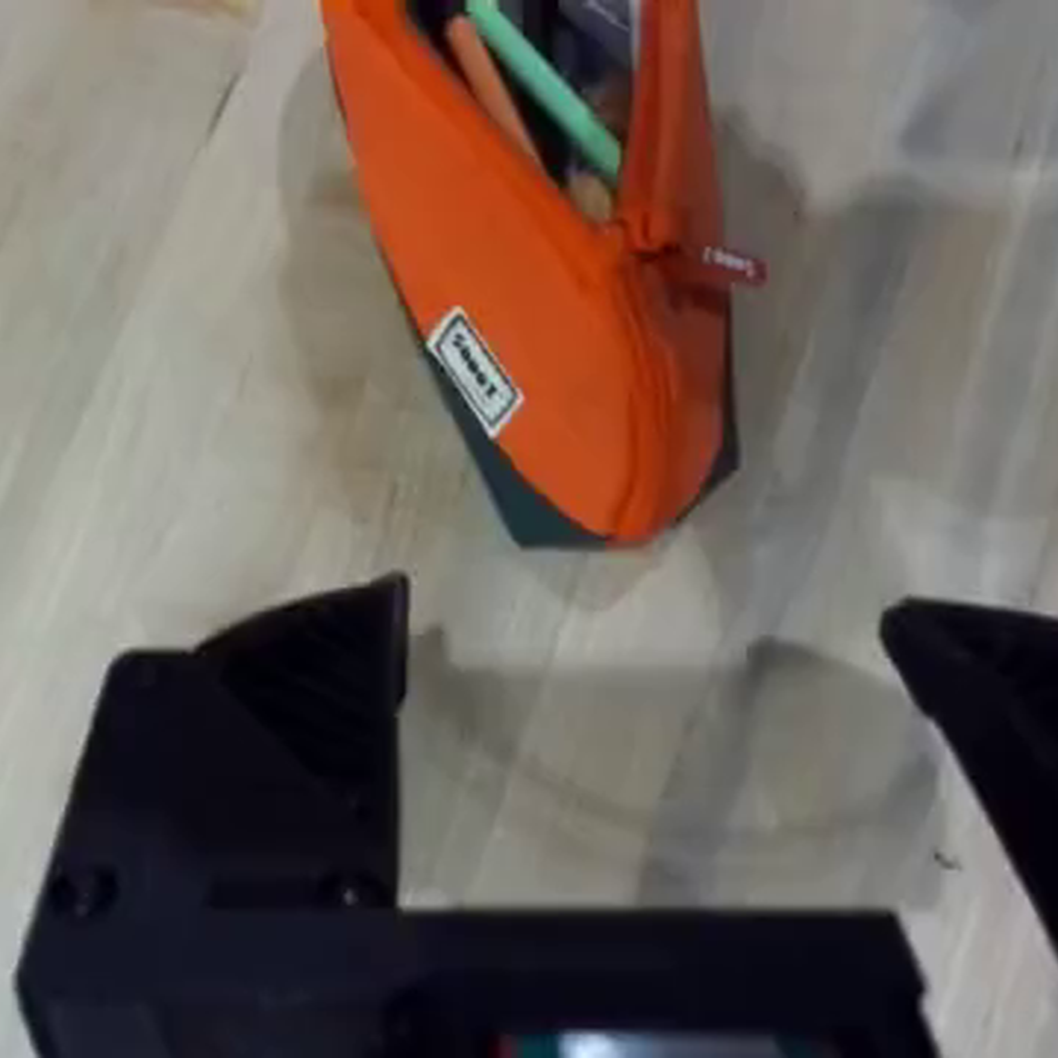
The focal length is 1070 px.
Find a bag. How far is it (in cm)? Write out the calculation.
Position in the image: (539, 295)
Opposite edges: (400, 291), (720, 213)
Size in the image = sqrt((720 - 400)**2 + (291 - 213)**2) = 329 px
Physical size ~ 9.7 cm
Distance = focal length * physical size / size in the image = 1070 * 9.7 / 329 = 31.5 cm
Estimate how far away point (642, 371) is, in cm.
27.8
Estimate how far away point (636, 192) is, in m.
0.278
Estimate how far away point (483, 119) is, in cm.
28.2
